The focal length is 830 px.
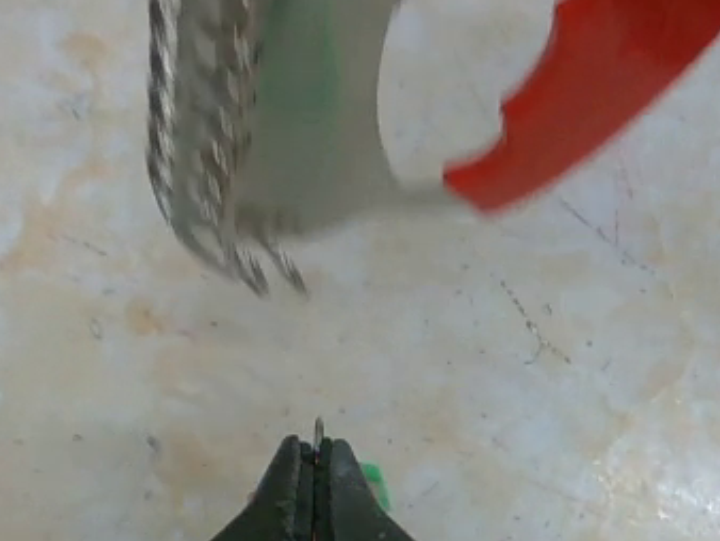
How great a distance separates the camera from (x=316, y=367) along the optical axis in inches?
9.67

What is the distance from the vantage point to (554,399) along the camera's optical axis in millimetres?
241

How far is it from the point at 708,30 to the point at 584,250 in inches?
5.76

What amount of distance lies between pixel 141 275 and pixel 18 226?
47 millimetres

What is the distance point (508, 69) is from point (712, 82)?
2.69 inches

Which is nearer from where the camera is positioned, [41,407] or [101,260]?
[41,407]

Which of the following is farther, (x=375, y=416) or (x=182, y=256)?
(x=182, y=256)

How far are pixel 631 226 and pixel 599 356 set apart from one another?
4.6 cm

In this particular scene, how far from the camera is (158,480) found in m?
0.229

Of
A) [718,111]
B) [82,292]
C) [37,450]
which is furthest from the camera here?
[718,111]

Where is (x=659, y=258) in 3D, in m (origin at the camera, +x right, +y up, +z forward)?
(0.092, 0.003, 0.263)

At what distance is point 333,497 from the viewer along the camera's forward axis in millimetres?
112

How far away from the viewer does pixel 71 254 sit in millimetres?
264

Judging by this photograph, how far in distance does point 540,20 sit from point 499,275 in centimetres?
10.4

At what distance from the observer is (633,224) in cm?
26.8

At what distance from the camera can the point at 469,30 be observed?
1.005 feet

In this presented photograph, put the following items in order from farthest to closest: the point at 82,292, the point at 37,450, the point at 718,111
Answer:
the point at 718,111
the point at 82,292
the point at 37,450

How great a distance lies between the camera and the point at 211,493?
8.96 inches

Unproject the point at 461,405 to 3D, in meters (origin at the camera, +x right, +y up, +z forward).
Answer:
(0.029, -0.039, 0.240)

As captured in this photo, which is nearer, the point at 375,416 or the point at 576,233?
the point at 375,416

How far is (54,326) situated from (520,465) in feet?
0.479

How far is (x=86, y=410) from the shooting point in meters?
0.239

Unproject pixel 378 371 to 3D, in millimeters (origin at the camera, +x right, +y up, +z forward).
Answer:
(5, -30, 245)
